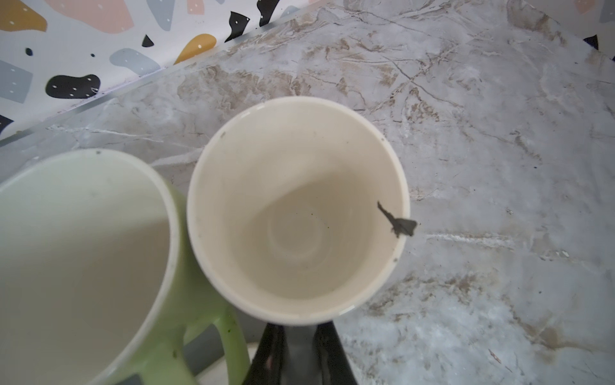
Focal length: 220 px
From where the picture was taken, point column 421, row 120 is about 214 mm away.
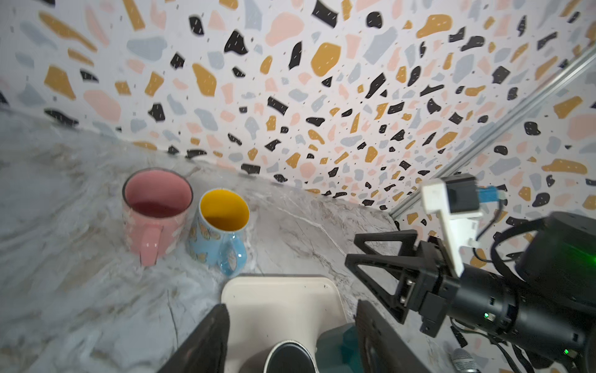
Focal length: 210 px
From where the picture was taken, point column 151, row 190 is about 327 mm away.
